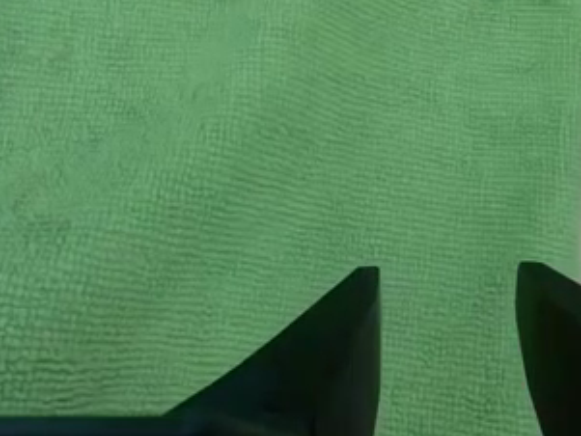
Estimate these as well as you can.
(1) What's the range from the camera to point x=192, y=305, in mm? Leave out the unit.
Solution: 166
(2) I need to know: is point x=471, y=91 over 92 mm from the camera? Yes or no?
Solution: Yes.
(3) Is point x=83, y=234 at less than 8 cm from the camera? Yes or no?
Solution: No.
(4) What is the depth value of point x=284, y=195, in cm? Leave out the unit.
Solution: 17.4
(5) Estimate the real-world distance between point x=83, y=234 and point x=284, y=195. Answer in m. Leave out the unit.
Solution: 0.051
